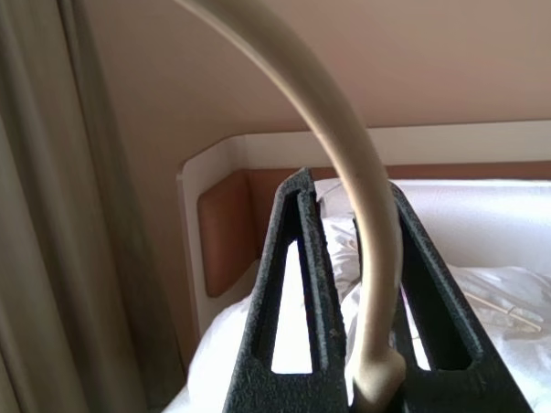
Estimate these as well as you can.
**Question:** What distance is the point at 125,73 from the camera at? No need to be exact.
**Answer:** 196cm.

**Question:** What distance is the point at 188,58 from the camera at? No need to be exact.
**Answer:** 186cm.

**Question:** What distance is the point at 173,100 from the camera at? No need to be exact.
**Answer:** 192cm.

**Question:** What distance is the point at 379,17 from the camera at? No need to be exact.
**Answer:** 156cm.

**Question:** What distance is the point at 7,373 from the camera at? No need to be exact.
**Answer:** 170cm.

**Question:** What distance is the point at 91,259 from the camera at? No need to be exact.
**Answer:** 199cm.

